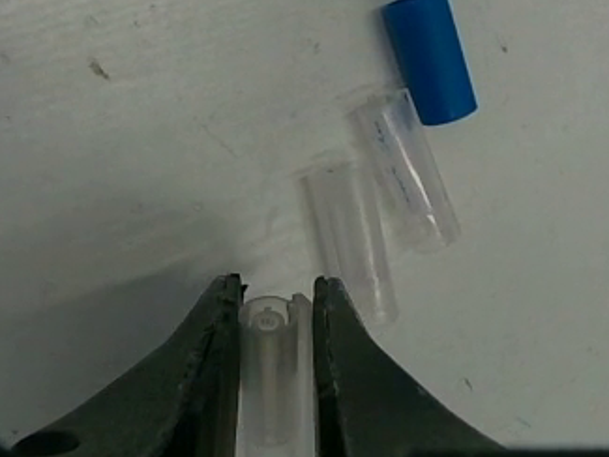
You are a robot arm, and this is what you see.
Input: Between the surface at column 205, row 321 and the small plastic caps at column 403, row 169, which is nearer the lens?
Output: surface at column 205, row 321
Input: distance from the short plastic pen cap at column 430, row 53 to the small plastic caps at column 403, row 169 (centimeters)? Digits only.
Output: 3.0
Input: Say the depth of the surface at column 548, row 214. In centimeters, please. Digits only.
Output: 20.9
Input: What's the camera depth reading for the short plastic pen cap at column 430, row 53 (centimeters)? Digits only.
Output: 16.9
